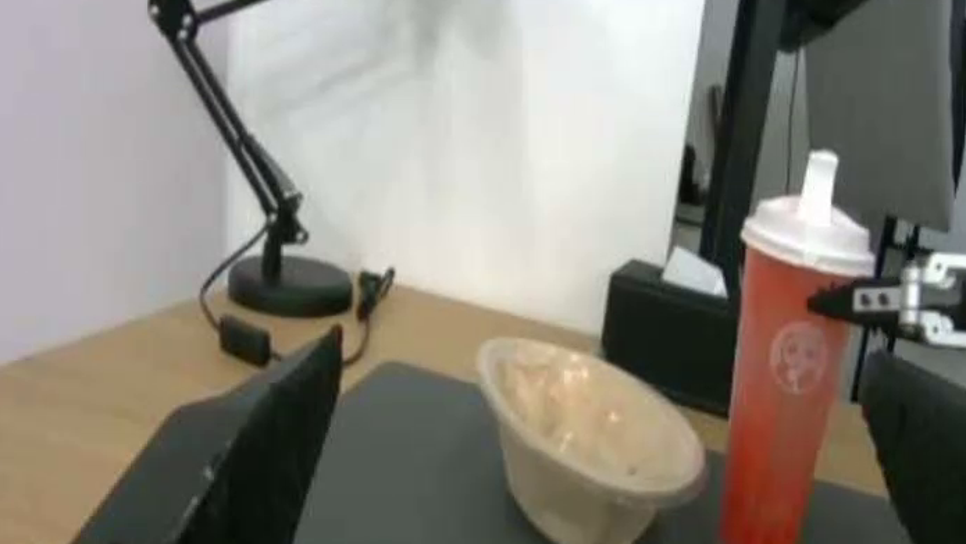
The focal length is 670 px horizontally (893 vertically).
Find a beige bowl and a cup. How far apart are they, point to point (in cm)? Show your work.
Beige bowl: at (569, 397), depth ≈ 57.1 cm
Cup: at (805, 248), depth ≈ 42.7 cm
Offset in the image plane ≈ 16.4 cm
Depth offset = 57.1 − 42.7 = 14.4 cm
Total distance = √(offset in the image plane² + depth offset²) = √(16.4² + 14.4²) = 21.8 cm
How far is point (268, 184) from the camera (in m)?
0.805
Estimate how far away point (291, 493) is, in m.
0.111
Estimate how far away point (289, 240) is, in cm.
82.1
